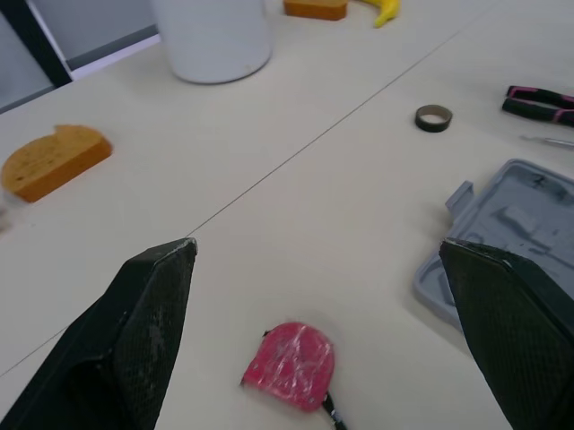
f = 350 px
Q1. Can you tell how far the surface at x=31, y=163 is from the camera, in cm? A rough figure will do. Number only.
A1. 40

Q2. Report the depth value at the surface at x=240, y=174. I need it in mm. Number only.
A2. 402

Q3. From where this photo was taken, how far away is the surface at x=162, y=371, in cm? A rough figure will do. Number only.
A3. 7

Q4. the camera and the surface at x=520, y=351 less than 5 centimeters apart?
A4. No.

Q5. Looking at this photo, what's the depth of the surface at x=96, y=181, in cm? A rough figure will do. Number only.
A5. 41

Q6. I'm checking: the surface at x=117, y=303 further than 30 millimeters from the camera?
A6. Yes.

